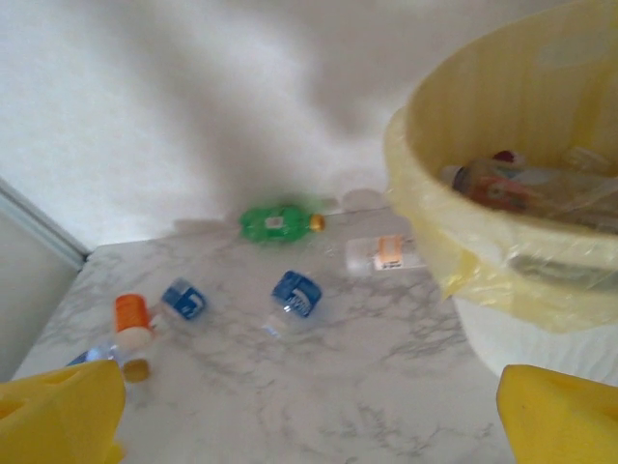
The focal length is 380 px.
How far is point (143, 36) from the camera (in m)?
0.486
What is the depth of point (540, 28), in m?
0.326
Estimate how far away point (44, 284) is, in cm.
87.5
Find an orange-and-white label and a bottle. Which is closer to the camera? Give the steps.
Orange-and-white label: pixel (389, 256), depth ~ 52.8 cm
Bottle: pixel (280, 222), depth ~ 64.9 cm
Compare the depths: 52.8 < 64.9
Answer: orange-and-white label
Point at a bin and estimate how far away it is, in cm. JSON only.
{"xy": [531, 89], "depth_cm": 35.6}
